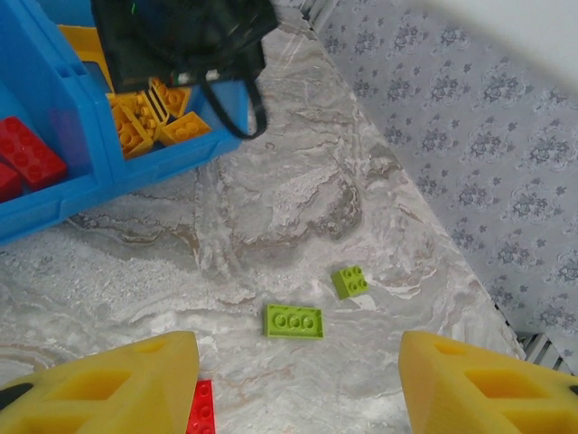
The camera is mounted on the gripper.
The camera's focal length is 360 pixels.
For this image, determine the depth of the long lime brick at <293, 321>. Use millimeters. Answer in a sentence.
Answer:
The long lime brick at <293, 321> is at a depth of 366 mm.
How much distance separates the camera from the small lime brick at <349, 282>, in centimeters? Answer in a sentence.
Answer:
In camera coordinates, the small lime brick at <349, 282> has a depth of 40.9 cm.
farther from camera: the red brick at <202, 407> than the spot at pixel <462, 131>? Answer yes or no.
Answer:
no
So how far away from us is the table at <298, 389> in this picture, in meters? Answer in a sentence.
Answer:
In camera coordinates, the table at <298, 389> has a depth of 0.344 m.
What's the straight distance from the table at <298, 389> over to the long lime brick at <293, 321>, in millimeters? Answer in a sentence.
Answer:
The table at <298, 389> and the long lime brick at <293, 321> are 64 mm apart.
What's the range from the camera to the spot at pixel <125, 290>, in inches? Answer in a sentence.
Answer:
The spot at pixel <125, 290> has a depth from the camera of 12.2 in.
